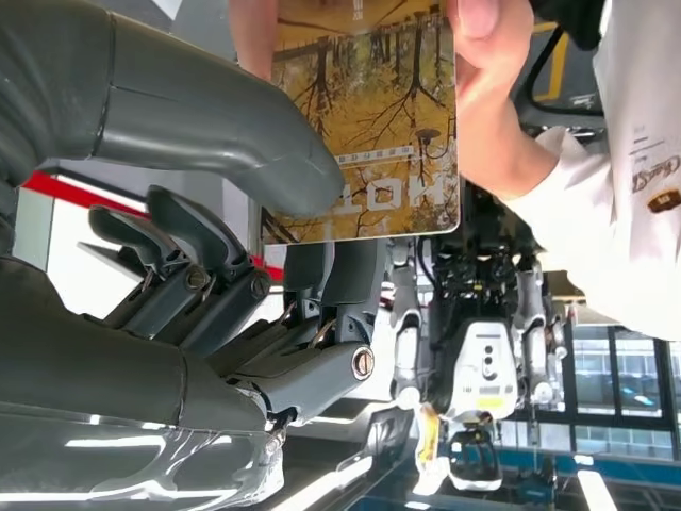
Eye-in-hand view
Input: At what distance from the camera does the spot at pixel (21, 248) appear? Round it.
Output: ~3.6 m
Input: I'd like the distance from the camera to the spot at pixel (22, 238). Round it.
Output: ~3.6 m
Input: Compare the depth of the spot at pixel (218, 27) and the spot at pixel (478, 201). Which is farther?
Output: The spot at pixel (478, 201)
